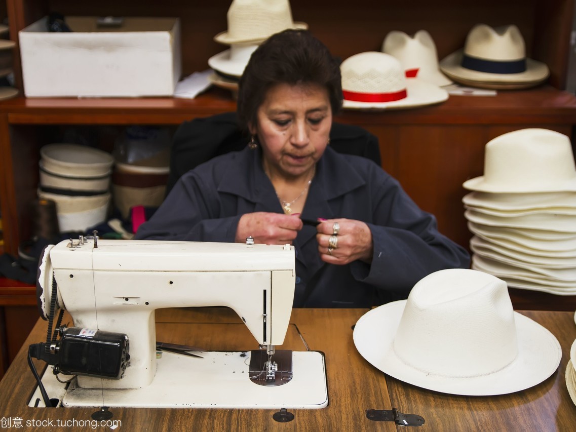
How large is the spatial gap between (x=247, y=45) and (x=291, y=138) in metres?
0.83

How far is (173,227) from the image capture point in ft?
6.32

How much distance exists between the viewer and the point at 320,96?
1906 mm

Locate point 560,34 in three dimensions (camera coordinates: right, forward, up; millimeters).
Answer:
(1078, 2712, 717)

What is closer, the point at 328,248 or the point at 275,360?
the point at 275,360

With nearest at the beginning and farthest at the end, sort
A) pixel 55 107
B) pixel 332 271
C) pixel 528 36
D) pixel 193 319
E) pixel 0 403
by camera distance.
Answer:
1. pixel 0 403
2. pixel 193 319
3. pixel 332 271
4. pixel 55 107
5. pixel 528 36

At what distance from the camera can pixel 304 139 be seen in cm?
188

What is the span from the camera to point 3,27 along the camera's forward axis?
8.36 ft

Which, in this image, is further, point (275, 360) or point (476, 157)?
point (476, 157)

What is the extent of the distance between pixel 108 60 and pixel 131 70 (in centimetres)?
9

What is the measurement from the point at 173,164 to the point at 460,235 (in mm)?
1195

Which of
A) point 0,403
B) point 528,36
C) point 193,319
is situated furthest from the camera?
point 528,36

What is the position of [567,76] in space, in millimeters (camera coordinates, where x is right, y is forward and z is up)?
(1288, 3158, 644)

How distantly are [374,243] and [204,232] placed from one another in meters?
0.45

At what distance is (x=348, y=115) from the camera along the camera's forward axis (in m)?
2.53

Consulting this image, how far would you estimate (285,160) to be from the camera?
195cm

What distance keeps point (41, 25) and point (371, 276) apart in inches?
66.7

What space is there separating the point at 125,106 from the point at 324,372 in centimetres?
145

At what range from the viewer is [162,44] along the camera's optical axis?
8.27ft

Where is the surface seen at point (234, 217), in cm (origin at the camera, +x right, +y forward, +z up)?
(-14, 183, 0)

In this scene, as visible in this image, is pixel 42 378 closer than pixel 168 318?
Yes

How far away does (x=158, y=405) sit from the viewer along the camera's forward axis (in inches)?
51.4

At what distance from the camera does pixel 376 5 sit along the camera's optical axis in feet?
9.68
